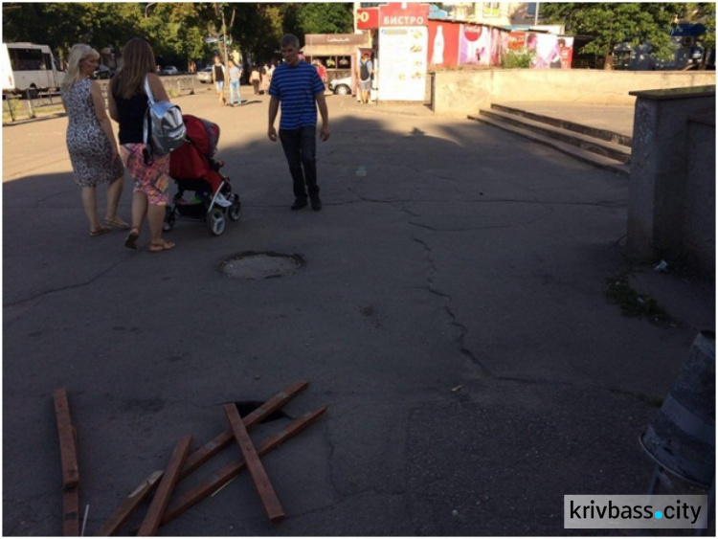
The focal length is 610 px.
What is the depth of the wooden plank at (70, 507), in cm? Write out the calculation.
Endpoints: (71, 487), (71, 536)
True size ≈ 21.4 cm
Apparent size = 536 − 487 = 49 px
Depth = focal length × true size ÷ apparent size = 610 × 21.4 ÷ 49 = 266.4 cm
